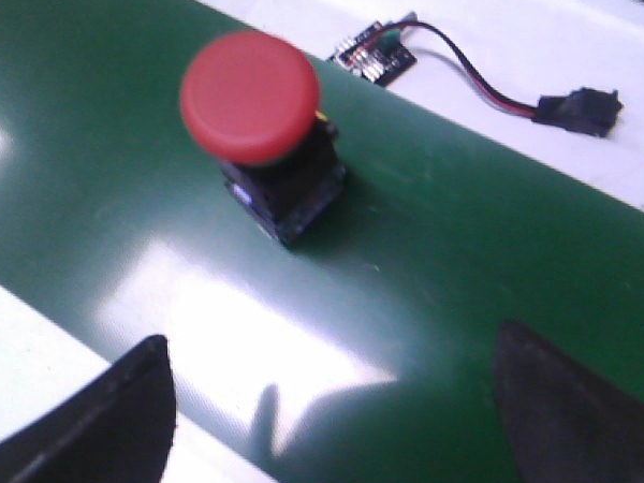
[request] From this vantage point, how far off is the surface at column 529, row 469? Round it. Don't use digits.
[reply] Ten centimetres.
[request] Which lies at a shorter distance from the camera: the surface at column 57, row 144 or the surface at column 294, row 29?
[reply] The surface at column 57, row 144.
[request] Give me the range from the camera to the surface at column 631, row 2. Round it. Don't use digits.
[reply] Thirty centimetres.
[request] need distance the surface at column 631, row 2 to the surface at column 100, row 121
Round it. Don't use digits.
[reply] Thirty centimetres.
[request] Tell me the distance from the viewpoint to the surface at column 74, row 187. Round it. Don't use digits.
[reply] Twenty-two centimetres.
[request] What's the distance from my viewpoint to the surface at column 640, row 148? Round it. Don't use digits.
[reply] Twenty-eight centimetres.
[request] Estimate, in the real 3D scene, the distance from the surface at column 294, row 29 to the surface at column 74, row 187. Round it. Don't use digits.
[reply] Seventeen centimetres.
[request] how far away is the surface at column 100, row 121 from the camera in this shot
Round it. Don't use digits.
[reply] Twenty-three centimetres.
